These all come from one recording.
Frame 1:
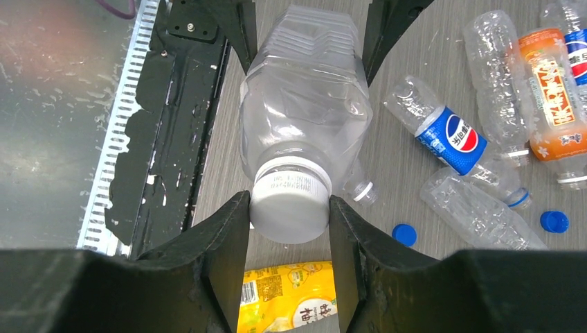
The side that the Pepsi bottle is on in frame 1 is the right.
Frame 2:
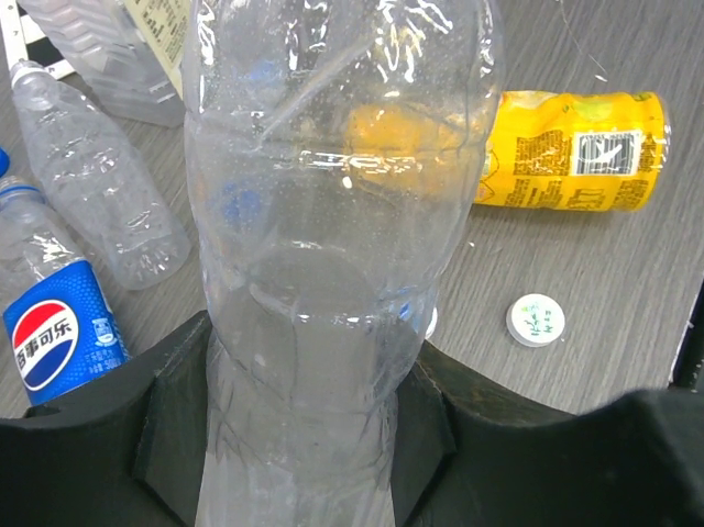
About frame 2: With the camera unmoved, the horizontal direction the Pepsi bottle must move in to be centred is right.
